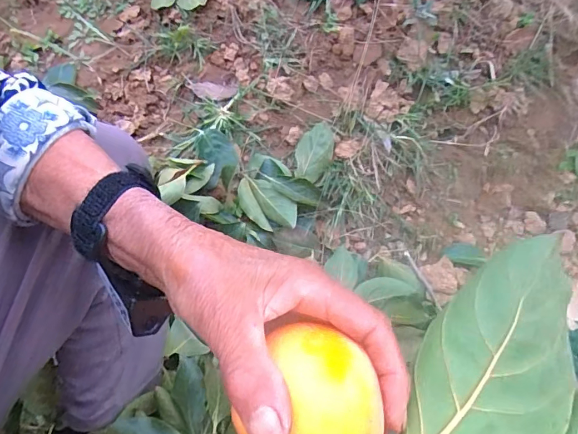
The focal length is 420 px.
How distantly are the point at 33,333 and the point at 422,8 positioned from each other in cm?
76.1

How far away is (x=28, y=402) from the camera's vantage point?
1.440 ft

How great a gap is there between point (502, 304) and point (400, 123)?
60.0cm

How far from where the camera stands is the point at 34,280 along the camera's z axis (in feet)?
1.049

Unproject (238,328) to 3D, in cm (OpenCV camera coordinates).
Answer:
(-2.2, 4.7, 18.5)

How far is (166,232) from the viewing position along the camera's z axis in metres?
0.220

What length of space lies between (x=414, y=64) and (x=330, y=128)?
0.190m

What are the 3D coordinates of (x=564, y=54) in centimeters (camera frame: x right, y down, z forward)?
(51.1, -30.4, 79.8)

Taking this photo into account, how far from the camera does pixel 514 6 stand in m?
0.808

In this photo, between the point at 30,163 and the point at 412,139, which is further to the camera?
the point at 412,139

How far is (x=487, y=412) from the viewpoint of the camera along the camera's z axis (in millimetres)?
191

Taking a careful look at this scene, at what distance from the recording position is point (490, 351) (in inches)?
7.73

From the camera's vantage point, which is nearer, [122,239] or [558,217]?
[122,239]

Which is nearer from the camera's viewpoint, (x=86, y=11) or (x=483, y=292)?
(x=483, y=292)

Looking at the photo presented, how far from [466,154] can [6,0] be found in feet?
3.126

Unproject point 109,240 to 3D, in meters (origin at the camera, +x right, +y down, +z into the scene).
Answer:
(-0.104, 0.013, 0.241)

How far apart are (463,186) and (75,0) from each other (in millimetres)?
849

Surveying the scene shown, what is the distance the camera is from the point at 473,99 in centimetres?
77.7

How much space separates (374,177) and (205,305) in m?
0.597

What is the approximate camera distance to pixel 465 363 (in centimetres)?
20.0

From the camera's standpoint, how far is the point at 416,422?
19.4cm

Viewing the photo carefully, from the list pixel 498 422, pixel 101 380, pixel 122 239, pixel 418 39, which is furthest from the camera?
pixel 418 39

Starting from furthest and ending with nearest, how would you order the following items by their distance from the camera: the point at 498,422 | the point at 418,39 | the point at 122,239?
the point at 418,39, the point at 122,239, the point at 498,422
